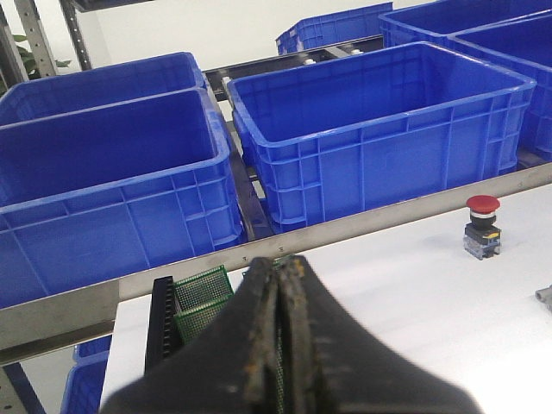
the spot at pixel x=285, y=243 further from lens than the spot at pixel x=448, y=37 nope
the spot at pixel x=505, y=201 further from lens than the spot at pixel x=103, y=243 yep
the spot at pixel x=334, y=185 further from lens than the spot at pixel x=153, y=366 yep
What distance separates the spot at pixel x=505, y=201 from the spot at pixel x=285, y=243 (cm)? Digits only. 35.8
